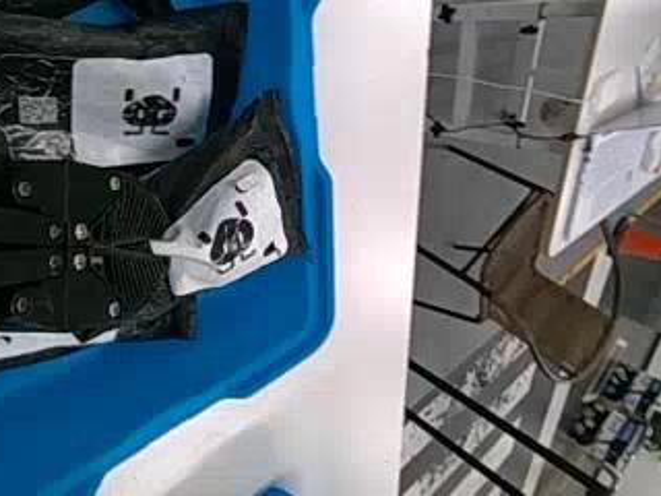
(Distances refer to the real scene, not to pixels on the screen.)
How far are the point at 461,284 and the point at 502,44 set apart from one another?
120.5cm

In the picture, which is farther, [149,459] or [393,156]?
[393,156]

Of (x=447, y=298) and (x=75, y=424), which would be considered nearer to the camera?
(x=75, y=424)

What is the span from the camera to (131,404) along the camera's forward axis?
0.797 ft

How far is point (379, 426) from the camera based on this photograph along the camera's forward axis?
0.582 m

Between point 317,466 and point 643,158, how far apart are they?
3.824 ft

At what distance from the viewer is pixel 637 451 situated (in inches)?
299.37

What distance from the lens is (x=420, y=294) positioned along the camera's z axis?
7.162ft

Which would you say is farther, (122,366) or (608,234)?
(608,234)

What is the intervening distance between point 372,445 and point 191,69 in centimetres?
52.7

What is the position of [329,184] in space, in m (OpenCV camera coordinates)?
(-0.001, -0.035, 0.251)

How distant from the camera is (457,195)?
6.732ft

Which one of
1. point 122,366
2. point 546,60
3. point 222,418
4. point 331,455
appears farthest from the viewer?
point 546,60

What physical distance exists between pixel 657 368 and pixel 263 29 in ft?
33.989

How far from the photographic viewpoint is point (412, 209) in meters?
0.454

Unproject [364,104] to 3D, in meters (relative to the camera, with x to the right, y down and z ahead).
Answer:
(0.027, -0.114, 0.357)

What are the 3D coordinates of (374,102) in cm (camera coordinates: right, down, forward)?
(3.6, -11.9, 36.4)

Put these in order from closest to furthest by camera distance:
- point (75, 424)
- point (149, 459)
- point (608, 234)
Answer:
1. point (75, 424)
2. point (149, 459)
3. point (608, 234)

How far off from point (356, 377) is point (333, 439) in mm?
80

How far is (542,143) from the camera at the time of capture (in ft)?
3.226

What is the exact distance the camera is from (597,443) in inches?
276.50

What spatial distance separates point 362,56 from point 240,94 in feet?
0.450

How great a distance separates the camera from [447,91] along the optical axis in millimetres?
1703
